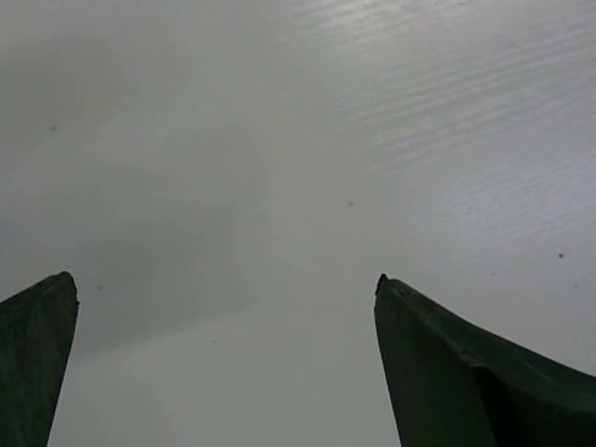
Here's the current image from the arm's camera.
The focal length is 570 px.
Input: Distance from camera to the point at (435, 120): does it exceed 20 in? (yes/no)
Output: No
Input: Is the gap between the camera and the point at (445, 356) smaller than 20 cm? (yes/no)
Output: Yes
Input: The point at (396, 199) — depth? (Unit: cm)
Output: About 28.8 cm
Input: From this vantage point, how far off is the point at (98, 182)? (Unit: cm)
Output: About 26.8 cm
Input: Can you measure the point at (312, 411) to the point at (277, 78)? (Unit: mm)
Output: About 185 mm
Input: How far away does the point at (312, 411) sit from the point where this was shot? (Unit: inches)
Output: About 12.7 in
